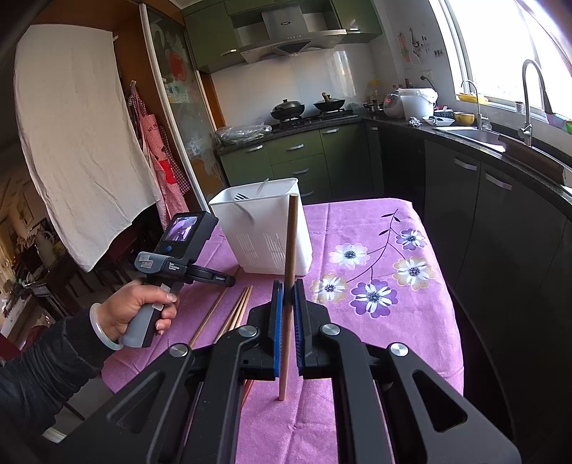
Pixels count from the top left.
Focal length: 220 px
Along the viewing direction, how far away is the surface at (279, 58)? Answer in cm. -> 172.6
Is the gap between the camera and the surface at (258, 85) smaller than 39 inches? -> nope
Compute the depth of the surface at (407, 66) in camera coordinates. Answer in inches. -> 50.3
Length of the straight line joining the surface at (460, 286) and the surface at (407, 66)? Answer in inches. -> 71.8
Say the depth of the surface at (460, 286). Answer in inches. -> 30.8
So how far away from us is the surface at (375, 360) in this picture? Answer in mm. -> 67
